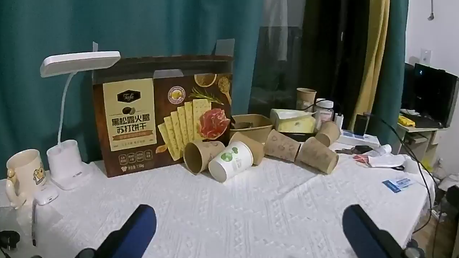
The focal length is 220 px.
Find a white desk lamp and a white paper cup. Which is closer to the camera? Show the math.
White desk lamp: pixel (69, 172), depth ~ 38.5 cm
White paper cup: pixel (235, 158), depth ~ 47.6 cm
Comparison: 38.5 < 47.6
Closer: white desk lamp
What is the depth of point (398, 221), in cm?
36.4
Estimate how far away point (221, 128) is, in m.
0.566
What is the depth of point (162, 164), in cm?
50.5
